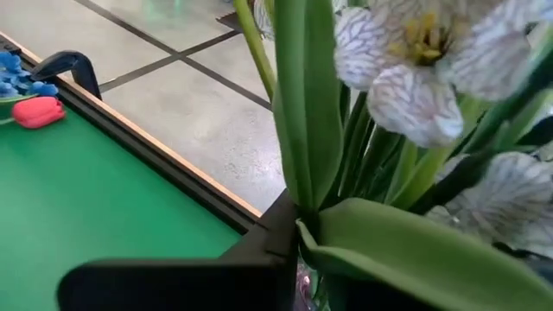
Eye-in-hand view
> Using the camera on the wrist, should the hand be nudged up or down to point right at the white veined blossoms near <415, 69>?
up
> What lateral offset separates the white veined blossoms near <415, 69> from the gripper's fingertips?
2.7 centimetres to the right
